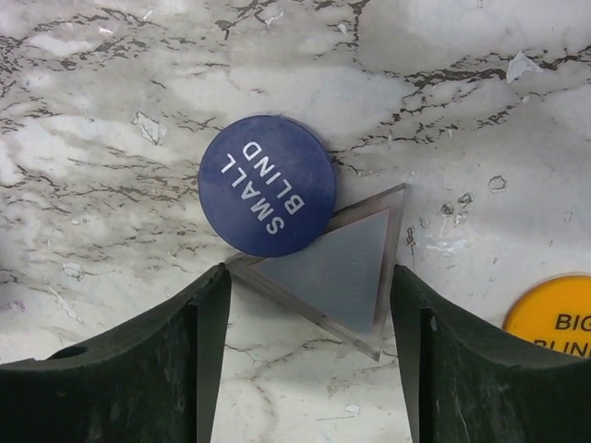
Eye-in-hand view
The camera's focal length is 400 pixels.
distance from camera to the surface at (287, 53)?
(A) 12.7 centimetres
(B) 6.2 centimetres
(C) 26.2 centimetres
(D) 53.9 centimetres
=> A
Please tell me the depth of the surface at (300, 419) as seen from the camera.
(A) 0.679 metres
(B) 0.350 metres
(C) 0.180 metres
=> C
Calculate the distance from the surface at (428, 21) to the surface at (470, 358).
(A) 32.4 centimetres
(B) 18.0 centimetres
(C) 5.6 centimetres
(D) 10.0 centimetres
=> D
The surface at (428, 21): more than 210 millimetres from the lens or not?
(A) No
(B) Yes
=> A
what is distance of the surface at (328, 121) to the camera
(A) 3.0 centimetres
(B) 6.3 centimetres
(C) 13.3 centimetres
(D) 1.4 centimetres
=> C
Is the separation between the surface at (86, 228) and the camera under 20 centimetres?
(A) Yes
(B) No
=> A
